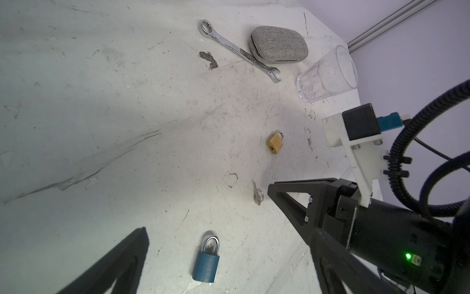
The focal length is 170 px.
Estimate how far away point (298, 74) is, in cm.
38.2
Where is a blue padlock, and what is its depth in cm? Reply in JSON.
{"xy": [208, 260], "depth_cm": 18.0}
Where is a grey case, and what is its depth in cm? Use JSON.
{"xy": [278, 45], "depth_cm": 29.6}
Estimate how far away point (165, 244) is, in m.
0.171
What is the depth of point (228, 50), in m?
0.276
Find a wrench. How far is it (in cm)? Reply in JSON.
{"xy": [208, 32], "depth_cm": 25.7}
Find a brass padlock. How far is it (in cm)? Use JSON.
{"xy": [275, 143], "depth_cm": 27.6}
